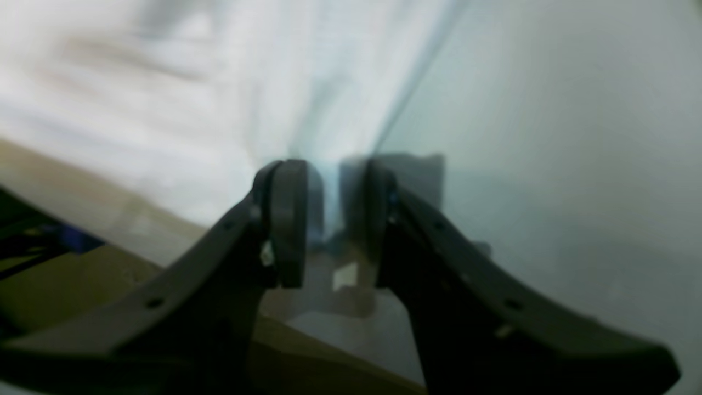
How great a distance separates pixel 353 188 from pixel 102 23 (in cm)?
12.9

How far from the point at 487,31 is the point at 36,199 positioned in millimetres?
244

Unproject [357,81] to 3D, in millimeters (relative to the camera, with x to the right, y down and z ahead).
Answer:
(2, -44, 114)

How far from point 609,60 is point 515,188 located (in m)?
0.049

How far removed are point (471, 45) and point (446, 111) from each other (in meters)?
0.023

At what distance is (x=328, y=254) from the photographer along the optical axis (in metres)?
0.132

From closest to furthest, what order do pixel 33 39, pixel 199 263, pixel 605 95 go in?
1. pixel 199 263
2. pixel 605 95
3. pixel 33 39

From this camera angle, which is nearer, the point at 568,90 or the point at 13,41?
the point at 568,90

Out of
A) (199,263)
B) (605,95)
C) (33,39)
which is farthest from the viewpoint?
(33,39)

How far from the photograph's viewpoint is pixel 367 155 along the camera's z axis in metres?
0.116

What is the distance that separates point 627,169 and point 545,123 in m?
0.033

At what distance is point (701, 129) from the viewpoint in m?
0.097

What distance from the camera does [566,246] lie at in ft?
0.388

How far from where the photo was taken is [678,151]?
10.1cm

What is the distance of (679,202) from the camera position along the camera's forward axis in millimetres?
106

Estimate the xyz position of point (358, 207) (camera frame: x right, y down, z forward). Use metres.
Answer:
(0.003, 0.004, 0.122)

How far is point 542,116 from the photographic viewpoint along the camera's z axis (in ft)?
0.344

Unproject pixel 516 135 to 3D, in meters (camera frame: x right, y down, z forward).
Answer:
(0.060, -0.023, 0.109)

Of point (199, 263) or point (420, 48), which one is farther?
point (420, 48)

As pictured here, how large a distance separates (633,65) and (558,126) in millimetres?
26

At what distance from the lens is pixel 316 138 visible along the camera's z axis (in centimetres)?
11.7

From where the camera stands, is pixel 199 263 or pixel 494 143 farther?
pixel 494 143

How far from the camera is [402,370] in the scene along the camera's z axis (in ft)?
0.504
